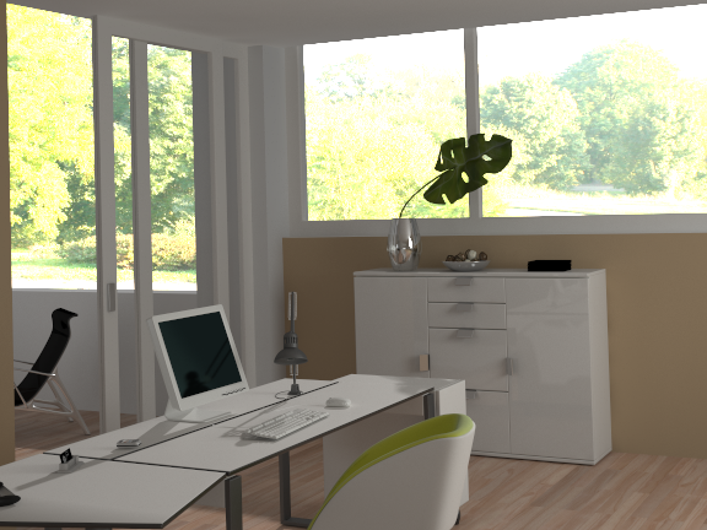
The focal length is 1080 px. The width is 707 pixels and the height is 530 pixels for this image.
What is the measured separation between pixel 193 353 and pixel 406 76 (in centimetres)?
330

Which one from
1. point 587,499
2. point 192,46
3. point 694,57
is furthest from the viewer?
point 192,46

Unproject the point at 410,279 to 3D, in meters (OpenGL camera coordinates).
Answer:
(0.35, -0.08, -6.67)

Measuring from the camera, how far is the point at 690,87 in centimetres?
624

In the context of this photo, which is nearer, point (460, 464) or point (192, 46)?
point (460, 464)

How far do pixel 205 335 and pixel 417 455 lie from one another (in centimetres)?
135

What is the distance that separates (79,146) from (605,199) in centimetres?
989

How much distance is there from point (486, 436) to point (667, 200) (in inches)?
69.6

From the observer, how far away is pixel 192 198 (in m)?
6.80

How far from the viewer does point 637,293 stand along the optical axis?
638 centimetres

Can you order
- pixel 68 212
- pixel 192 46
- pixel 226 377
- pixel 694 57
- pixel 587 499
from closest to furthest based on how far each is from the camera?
pixel 226 377, pixel 587 499, pixel 694 57, pixel 192 46, pixel 68 212

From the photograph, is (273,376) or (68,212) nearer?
(273,376)

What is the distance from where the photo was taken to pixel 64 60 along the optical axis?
48.3 ft

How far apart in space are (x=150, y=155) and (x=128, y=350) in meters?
1.14

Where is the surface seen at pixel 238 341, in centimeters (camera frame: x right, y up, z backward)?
(-76, -51, -735)

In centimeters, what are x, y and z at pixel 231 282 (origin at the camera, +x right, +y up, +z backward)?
(-81, -11, -726)

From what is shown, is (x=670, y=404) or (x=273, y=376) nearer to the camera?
(x=670, y=404)

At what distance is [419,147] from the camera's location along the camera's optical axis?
7.12 metres

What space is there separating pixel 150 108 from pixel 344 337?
205cm

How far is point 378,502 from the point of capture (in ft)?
11.6

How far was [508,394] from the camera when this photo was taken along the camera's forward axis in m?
6.42

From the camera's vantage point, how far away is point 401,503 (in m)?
3.51

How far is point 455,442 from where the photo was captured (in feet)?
11.4
